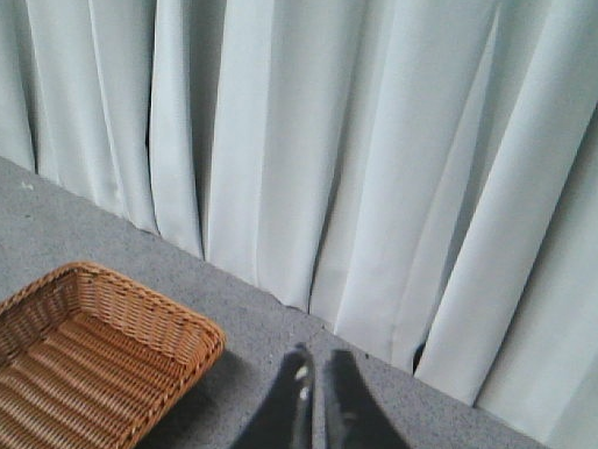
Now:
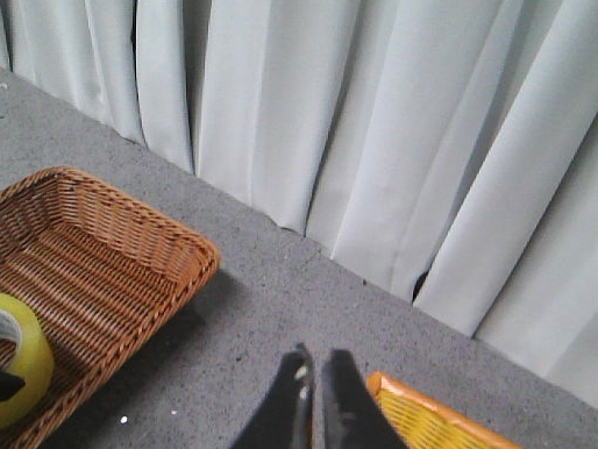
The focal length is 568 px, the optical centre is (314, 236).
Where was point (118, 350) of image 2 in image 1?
[130, 433]
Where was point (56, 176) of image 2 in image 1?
[75, 270]
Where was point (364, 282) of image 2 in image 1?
[366, 355]
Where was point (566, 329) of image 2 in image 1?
[559, 394]
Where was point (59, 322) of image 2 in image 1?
[76, 408]
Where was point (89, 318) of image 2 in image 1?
[103, 403]
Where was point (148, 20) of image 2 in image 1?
[158, 126]
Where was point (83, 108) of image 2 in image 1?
[101, 204]
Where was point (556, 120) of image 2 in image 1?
[522, 201]
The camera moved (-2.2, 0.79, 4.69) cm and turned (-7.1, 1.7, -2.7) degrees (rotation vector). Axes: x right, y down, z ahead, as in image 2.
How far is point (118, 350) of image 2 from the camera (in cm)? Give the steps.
Same point in image 1: (130, 433)
Lens distortion: small
Without the rotation = (130, 433) rotated by (7.1, -1.7, 2.7) degrees = (110, 350)
Disparity in x = 110 − 118 = -8 px, too small to triangulate
Depth ≈ 48.7 cm
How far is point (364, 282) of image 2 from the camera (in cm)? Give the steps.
Same point in image 1: (366, 355)
Lens distortion: small
Without the rotation = (366, 355) rotated by (7.1, -1.7, 2.7) degrees = (344, 285)
Disparity in x = 344 − 364 = -20 px
Pixels from centre = 344 − 314 = 30 px
Depth = (focal length × move right − pixels from centre × move ahead) ÷ disparity = (568 × (-2.2) − 30 × 4.69) ÷ (-20) = (-1249.6 − 140.7) ÷ (-20) = -1390.3 ÷ (-20) = 69.5 cm
